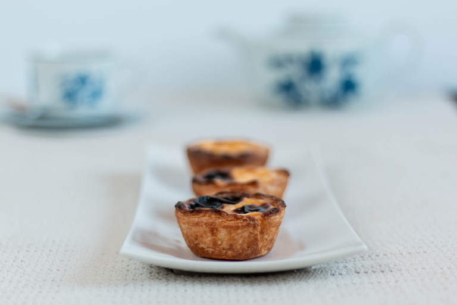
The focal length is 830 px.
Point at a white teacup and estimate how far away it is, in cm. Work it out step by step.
Position in the image: (77, 81)
Endpoints: (30, 81), (137, 81)
Size in pixels = 137 - 30 = 107 px
Physical size ≈ 10.7 cm
Depth = focal length × physical size / size in pixels = 830 × 10.7 / 107 = 83.0 cm
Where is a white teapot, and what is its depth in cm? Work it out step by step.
Position in the image: (315, 61)
Endpoints: (247, 61), (408, 61)
Size in pixels = 408 - 247 = 161 px
Physical size ≈ 17.3 cm
Depth = focal length × physical size / size in pixels = 830 × 17.3 / 161 = 89.2 cm
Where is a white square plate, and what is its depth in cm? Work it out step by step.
Position in the image: (291, 243)
Endpoints: (136, 215), (348, 224)
Size in pixels = √((348 - 136)² + (224 - 215)²) = 212 px
Physical size ≈ 15.1 cm
Depth = focal length × physical size / size in pixels = 830 × 15.1 / 212 = 59.1 cm
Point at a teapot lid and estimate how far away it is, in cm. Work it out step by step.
Position in the image: (316, 27)
Endpoints: (276, 32), (353, 26)
Size in pixels = √((353 - 276)² + (32 - 26)²) = 77 px
Physical size ≈ 8.4 cm
Depth = focal length × physical size / size in pixels = 830 × 8.4 / 77 = 90.5 cm
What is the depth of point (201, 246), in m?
0.55
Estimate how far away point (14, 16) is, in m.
1.02
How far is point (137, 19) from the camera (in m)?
1.03
